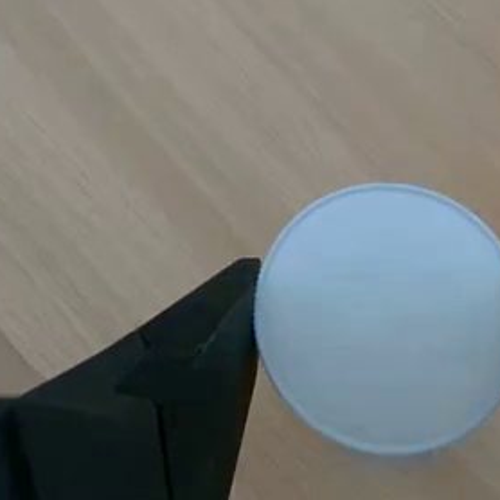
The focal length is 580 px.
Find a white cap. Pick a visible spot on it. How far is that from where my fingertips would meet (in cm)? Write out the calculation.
Where the fingertips would meet: at (381, 278), depth: about 10.9 cm
White cap: at (392, 312), depth: about 9.7 cm
Ahead = object depth - fingertip depth = 9.7 - 10.9 = -1.2 cm
Right of the fingertips: about 0.1 cm
Down from the fingertips: about 0.4 cm
Total distance = sqrt(ahead^2 + right^2 + down^2) = sqrt((-1.2)^2 + 0.1^2 + 0.4^2) = 1.3 cm
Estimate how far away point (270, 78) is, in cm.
18.6
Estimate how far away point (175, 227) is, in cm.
16.7
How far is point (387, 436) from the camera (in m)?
0.090
